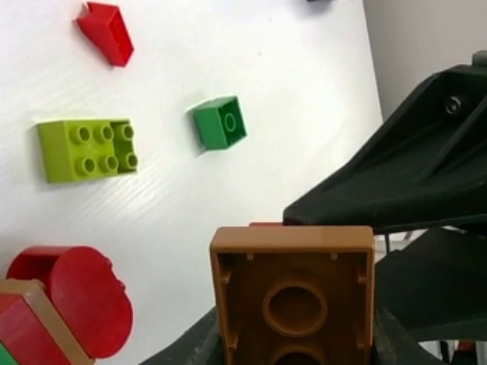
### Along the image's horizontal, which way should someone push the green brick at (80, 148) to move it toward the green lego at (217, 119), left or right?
right

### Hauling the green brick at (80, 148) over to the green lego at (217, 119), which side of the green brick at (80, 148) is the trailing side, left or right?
left

